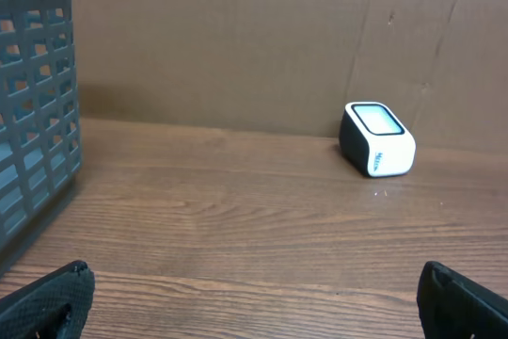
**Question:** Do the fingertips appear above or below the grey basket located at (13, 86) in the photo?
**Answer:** below

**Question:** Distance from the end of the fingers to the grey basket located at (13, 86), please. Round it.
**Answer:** 28 cm

